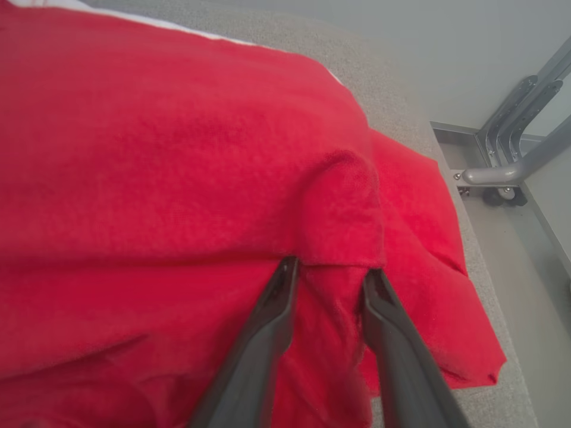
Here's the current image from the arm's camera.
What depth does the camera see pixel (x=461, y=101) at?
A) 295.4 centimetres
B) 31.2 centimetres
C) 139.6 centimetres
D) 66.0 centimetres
D
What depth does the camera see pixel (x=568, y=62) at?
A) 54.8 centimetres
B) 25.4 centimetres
A
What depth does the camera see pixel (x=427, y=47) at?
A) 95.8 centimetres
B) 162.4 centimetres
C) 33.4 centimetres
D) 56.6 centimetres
D
